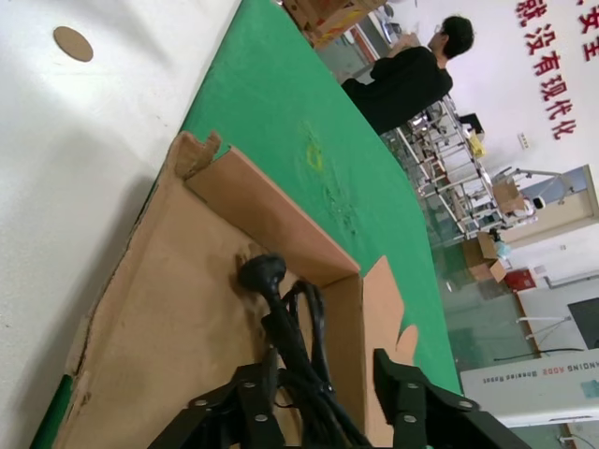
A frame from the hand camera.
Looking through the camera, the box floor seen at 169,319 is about 226 mm away.
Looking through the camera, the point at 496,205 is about 4598 mm away.
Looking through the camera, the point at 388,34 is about 2577 mm away.
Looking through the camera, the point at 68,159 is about 219 mm away.
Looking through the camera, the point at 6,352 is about 162 mm away.
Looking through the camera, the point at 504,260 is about 5338 mm away.
